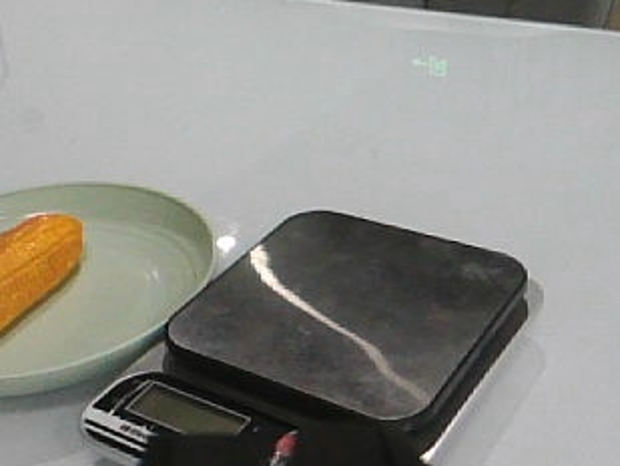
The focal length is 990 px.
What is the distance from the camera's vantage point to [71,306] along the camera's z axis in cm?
53.5

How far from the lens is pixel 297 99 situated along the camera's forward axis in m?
0.794

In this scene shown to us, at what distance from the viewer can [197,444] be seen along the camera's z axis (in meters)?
0.111

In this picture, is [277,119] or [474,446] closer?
[474,446]

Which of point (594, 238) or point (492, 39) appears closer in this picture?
point (594, 238)

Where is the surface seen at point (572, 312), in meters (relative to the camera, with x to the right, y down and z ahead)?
(0.136, 0.041, 0.522)

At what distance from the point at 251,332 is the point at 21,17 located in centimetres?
70.5

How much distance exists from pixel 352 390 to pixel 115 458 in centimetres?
10.5

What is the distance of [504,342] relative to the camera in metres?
0.459

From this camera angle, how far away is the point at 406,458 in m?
0.111

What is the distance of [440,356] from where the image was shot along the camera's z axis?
0.430m

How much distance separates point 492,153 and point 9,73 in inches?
17.88

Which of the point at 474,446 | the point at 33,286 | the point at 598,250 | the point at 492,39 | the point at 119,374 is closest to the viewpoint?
the point at 474,446

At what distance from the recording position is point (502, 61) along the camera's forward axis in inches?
33.17

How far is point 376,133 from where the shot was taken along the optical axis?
728mm

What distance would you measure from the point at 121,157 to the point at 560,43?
398 mm

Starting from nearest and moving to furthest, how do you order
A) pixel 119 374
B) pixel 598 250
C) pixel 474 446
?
1. pixel 474 446
2. pixel 119 374
3. pixel 598 250

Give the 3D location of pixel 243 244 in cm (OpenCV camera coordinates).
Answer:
(-4.0, 0.7, 59.8)

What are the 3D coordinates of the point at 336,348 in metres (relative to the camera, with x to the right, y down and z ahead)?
(0.011, 0.051, 0.440)

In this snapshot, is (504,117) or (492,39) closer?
(504,117)

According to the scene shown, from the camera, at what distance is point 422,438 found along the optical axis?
40.2cm

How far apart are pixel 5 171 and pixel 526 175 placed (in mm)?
367

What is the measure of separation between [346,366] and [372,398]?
0.024m
